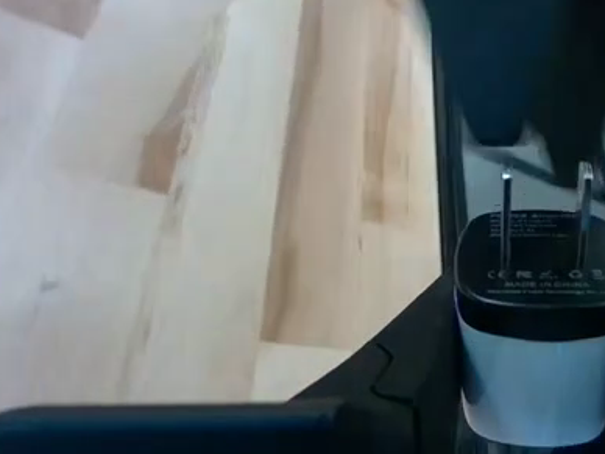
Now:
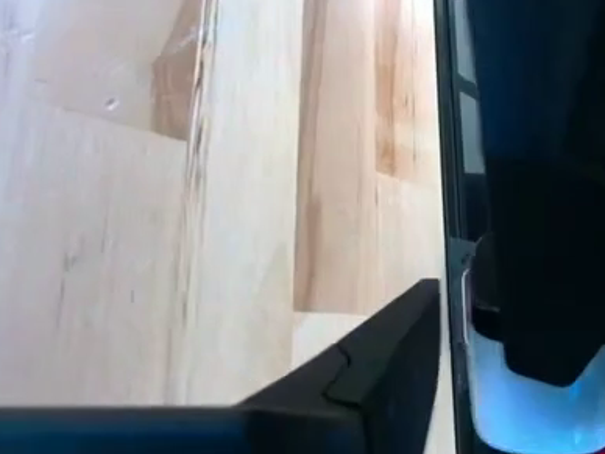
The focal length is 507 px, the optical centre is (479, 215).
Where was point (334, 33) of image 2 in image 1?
[321, 108]
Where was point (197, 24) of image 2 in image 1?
[186, 108]
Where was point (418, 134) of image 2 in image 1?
[412, 188]
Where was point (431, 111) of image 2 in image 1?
[427, 168]
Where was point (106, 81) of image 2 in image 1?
[102, 153]
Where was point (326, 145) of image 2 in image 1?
[307, 199]
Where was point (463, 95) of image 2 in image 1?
[466, 154]
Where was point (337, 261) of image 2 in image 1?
[312, 300]
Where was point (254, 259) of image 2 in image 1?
[222, 294]
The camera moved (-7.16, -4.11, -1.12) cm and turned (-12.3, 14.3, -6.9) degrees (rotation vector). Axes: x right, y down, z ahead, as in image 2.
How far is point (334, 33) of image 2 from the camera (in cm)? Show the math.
Same point in image 1: (321, 108)
Lens distortion: small
Corrected for the turn = (321, 108) rotated by (12.3, -14.3, 6.9) degrees = (171, -67)
Disparity in x = 171 - 334 = -163 px
Pixels from centre = 171 - 479 = -308 px
Depth = (focal length * move right - pixels from centre * move ahead) / disparity = (507 * (-7.16) - (-308) * (-1.12)) / (-163) = (-3630.12 - 344.96) / (-163) = -3975.08 / (-163) = 24.4 cm
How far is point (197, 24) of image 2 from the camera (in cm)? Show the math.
Same point in image 1: (186, 108)
Lens distortion: small
Corrected for the turn = (186, 108) rotated by (12.3, -14.3, 6.9) degrees = (-28, -109)
Disparity in x = -28 - 197 = -225 px
Pixels from centre = -28 - 479 = -507 px
Depth = (focal length * move right - pixels from centre * move ahead) / disparity = (507 * (-7.16) - (-507) * (-1.12)) / (-225) = (-3630.12 - 567.84) / (-225) = -4197.96 / (-225) = 18.7 cm
